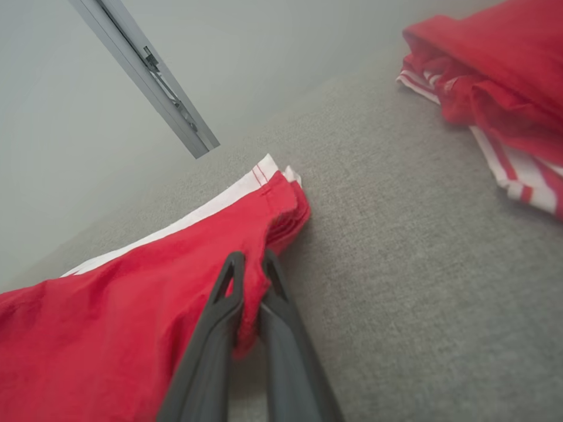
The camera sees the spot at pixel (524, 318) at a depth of 10.2 centimeters.
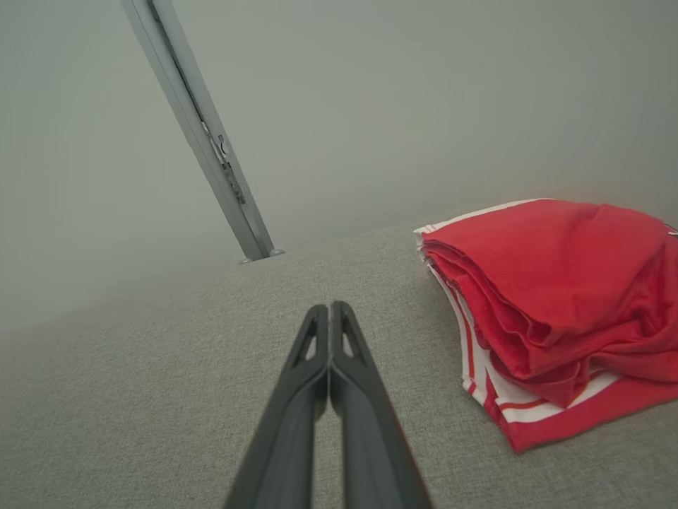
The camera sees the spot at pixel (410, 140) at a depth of 68.9 centimeters.
